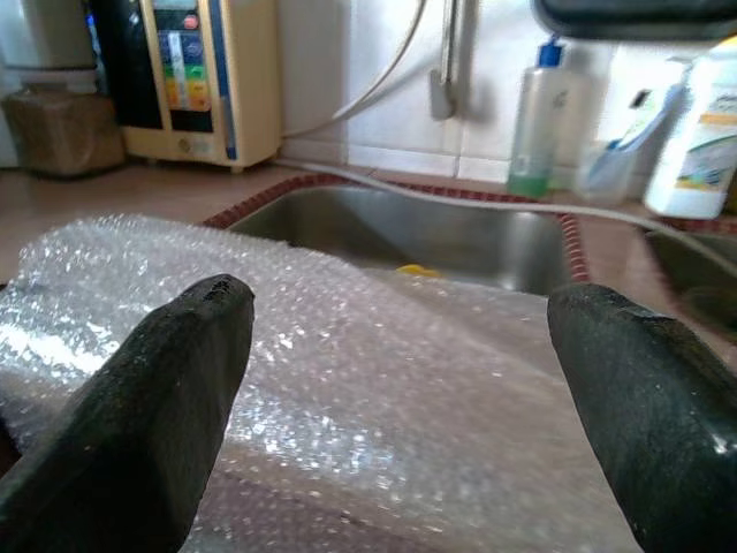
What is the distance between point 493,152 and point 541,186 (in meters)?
0.10

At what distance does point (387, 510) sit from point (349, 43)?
2.269ft

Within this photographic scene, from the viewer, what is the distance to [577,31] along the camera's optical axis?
613mm

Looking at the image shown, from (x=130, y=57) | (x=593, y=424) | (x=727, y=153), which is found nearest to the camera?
(x=593, y=424)

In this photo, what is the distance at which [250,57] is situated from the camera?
660mm

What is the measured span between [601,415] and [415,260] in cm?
66.9

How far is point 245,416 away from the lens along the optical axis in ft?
0.89

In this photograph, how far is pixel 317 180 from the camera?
74.4cm

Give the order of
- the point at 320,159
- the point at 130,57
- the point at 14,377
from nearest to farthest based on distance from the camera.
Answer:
the point at 14,377
the point at 130,57
the point at 320,159

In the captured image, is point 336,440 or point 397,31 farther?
point 397,31

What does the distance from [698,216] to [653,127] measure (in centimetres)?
13.8

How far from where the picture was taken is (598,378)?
0.270ft

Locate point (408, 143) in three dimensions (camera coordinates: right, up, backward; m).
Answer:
(0.067, 0.209, -0.768)

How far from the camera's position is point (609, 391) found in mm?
78

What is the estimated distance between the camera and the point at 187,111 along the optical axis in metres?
0.67

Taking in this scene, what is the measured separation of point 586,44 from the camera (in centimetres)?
63.7

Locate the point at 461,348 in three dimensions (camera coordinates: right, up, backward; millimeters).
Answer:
(60, -51, -295)

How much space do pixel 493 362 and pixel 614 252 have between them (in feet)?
1.05

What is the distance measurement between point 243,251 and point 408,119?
0.46 metres

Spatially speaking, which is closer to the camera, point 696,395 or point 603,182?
point 696,395

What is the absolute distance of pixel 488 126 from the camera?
721mm

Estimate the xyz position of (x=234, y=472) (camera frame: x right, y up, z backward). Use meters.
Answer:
(-0.082, -0.126, -0.284)

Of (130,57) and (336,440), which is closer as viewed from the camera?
(336,440)
